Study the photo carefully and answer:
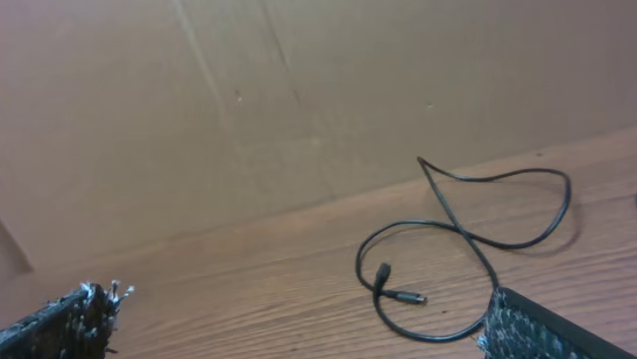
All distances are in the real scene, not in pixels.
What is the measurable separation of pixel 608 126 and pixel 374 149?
0.330m

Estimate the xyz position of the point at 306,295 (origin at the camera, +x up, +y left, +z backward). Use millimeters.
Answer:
(-137, 14, -453)

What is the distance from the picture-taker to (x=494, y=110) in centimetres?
56.5

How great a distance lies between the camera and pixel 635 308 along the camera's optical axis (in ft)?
0.977

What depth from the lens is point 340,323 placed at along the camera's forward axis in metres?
0.394

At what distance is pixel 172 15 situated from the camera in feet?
1.969

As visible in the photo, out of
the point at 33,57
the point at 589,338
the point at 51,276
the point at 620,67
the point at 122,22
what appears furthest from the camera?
the point at 51,276

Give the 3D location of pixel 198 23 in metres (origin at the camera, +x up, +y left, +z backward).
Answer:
(0.253, 0.195, -0.598)

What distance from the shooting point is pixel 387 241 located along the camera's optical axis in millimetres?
495

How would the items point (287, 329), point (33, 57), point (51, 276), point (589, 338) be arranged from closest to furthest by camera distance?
point (589, 338), point (287, 329), point (33, 57), point (51, 276)

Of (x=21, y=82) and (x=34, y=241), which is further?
(x=34, y=241)

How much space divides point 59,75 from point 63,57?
0.121ft

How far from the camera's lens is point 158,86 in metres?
0.656

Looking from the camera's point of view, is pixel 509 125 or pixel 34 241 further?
pixel 34 241

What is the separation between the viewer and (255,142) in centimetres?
66.4

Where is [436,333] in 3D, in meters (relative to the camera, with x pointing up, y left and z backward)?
(-0.136, -0.103, -0.340)

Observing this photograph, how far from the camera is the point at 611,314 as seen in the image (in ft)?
0.985

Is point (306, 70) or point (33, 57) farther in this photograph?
point (33, 57)

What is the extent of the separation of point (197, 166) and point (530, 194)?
54.4cm

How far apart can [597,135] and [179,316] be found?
25.01 inches

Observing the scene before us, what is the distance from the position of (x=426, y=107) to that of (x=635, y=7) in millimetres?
277

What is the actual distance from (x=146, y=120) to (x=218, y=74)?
0.587 feet

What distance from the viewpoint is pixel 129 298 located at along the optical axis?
1.991ft
